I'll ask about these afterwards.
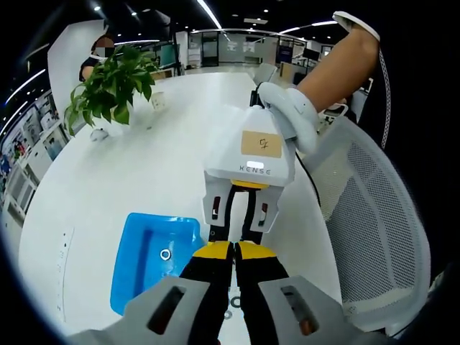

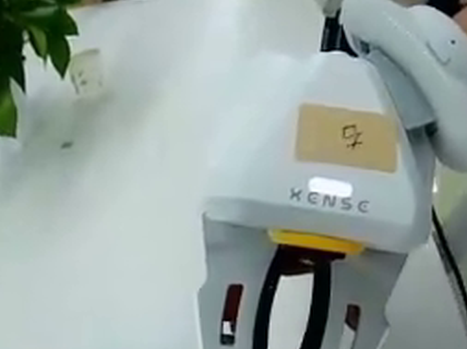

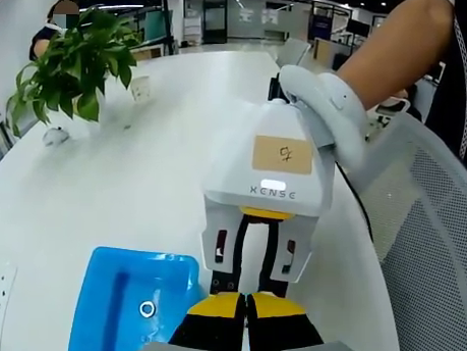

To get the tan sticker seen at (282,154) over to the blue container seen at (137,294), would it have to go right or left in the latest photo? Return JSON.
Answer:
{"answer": "left"}
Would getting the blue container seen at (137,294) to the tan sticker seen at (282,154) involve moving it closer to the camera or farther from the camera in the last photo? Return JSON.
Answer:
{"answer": "closer"}
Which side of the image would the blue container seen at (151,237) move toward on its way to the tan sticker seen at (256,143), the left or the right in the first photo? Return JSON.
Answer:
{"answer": "right"}
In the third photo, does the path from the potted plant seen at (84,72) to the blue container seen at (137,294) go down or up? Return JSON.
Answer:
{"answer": "down"}
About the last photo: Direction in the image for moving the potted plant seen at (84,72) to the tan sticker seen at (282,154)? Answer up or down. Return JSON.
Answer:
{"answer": "down"}
